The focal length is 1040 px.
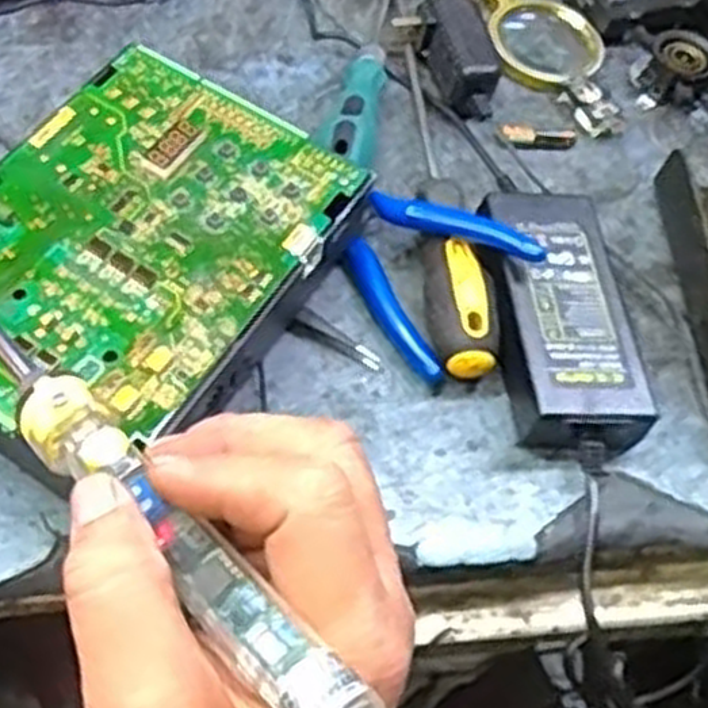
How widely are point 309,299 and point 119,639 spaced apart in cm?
28.0

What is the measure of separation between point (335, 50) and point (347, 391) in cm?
23.4

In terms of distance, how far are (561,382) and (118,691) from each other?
28.1 centimetres

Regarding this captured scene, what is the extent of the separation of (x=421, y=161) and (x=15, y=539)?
29.8 cm

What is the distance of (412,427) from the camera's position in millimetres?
501

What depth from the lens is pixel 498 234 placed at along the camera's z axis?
1.695 ft

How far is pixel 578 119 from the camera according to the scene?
2.041 ft

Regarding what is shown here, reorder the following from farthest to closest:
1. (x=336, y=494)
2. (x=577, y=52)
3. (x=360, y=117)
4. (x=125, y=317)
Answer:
1. (x=577, y=52)
2. (x=360, y=117)
3. (x=125, y=317)
4. (x=336, y=494)

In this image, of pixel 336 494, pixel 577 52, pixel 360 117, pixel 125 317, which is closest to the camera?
pixel 336 494

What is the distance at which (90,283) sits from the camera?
0.44 metres

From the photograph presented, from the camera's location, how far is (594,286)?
523mm

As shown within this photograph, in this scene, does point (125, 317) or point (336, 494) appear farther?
point (125, 317)

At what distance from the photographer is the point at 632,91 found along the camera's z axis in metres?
0.65

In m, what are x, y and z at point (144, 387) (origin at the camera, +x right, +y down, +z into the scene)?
(-0.085, 0.013, 0.420)

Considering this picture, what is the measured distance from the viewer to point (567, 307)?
51.2cm

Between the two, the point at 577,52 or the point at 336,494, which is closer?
the point at 336,494

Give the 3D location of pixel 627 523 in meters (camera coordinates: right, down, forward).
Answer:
(0.119, 0.072, 0.501)

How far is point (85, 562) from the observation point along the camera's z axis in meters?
0.27

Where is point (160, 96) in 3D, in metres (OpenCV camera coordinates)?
(-0.096, -0.128, 0.500)

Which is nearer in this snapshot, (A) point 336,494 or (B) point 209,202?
(A) point 336,494

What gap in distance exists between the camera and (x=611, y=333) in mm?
509

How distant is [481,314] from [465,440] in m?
0.06

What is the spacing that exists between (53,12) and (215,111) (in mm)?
182
